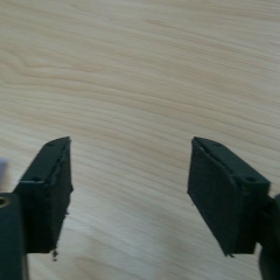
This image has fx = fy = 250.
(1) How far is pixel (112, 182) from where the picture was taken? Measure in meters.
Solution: Somewhere near 0.148 m.
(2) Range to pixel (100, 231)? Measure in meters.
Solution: I'd estimate 0.131 m.
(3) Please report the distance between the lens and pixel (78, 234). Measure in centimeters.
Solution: The camera is 13.0 cm from pixel (78, 234).
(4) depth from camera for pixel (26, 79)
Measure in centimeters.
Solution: The camera is 20.1 cm from pixel (26, 79).
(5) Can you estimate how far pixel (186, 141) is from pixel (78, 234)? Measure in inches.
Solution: That's roughly 3.4 in.
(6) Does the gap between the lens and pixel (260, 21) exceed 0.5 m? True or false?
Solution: False.
